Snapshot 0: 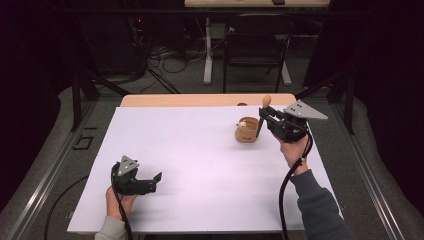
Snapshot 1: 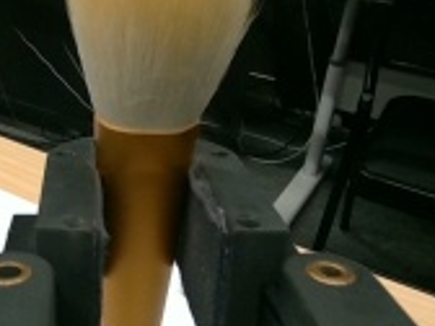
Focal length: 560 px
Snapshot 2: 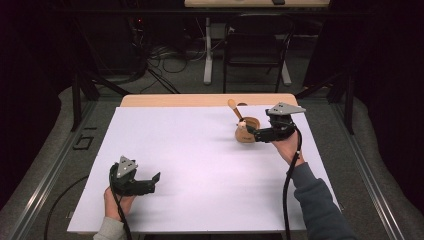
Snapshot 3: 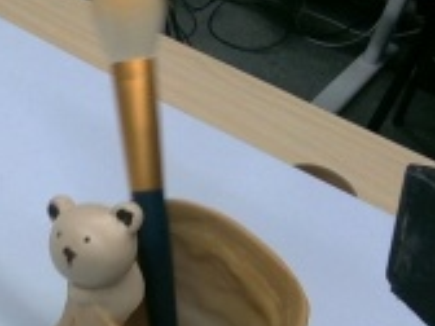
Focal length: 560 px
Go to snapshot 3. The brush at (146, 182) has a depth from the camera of 18.5 centimetres.
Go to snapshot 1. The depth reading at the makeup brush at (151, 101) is 8.4 centimetres.
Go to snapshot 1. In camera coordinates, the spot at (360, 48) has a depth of 160.9 centimetres.
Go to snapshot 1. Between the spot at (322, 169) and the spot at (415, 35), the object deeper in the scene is the spot at (322, 169).
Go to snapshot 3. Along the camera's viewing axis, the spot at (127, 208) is 16.5 centimetres out.
